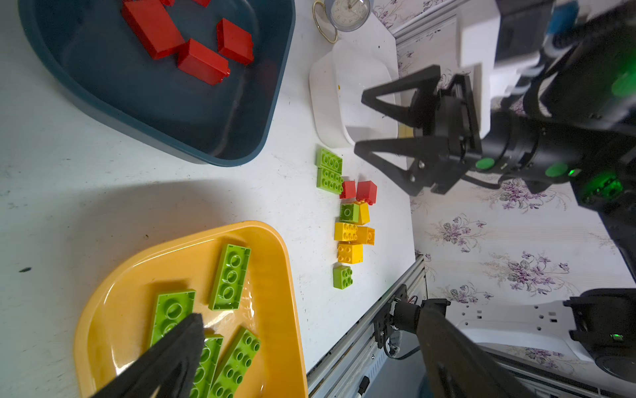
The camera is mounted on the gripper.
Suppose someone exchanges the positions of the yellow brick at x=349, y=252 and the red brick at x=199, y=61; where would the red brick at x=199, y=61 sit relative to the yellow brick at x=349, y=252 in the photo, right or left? Right
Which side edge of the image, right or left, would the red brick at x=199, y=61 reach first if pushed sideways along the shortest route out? Left
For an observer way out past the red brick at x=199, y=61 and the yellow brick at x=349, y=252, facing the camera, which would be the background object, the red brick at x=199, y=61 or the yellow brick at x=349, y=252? The red brick
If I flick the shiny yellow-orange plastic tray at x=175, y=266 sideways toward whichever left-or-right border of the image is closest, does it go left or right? Left
